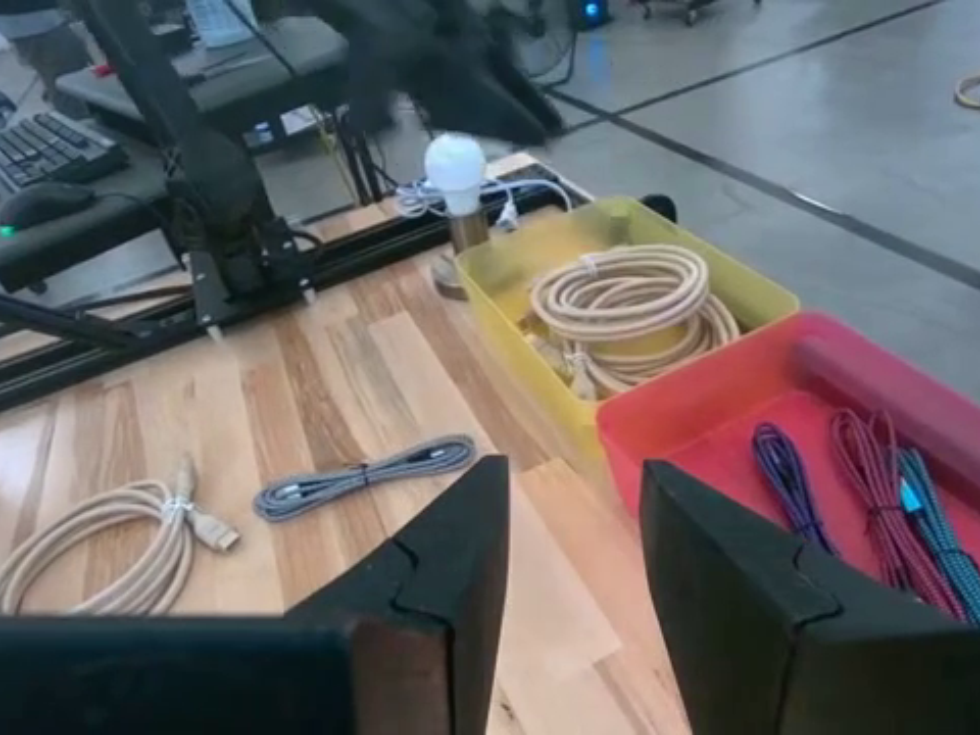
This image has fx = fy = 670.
**Estimate how much forward motion is left before the fingertips draw even with the bins @ (572, 552). Roughly is fine.**
26 centimeters

